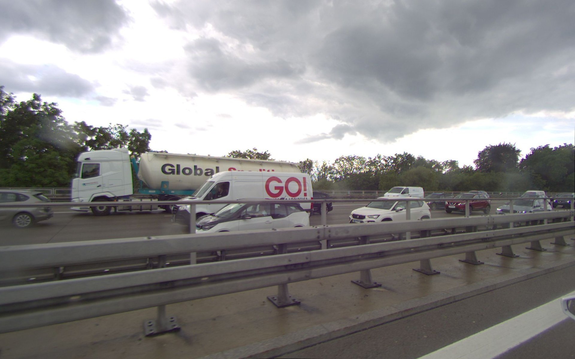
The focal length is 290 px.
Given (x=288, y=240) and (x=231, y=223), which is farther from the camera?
(x=231, y=223)

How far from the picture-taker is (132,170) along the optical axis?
17.9 m

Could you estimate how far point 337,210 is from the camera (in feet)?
72.6

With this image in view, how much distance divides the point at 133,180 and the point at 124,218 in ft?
11.5

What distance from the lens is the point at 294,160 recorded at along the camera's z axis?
2386cm

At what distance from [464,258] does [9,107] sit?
1704 inches

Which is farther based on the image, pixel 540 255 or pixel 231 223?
pixel 231 223

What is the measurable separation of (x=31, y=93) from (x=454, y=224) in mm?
41091

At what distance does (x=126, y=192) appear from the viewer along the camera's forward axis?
1786 cm

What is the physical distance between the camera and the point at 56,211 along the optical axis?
43.2 ft

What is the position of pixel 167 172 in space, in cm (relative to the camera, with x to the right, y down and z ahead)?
(-785, -56, 1893)

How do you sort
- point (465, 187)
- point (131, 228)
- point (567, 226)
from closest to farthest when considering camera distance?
point (567, 226) → point (131, 228) → point (465, 187)

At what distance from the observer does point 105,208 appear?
17.3 meters

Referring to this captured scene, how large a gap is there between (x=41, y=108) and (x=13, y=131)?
4.51m

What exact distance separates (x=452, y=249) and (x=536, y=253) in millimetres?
2803

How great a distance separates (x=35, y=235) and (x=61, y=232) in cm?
77

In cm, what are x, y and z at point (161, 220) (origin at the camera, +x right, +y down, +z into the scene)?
(-639, 187, 1468)

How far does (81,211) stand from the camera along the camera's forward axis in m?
16.8

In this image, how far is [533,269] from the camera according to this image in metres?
5.10

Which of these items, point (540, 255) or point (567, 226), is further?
point (567, 226)

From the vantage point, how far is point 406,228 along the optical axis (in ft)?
14.5

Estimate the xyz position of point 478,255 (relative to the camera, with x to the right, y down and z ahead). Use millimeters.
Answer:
(3639, 1368, 5673)

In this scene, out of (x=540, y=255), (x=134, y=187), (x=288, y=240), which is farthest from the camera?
(x=134, y=187)
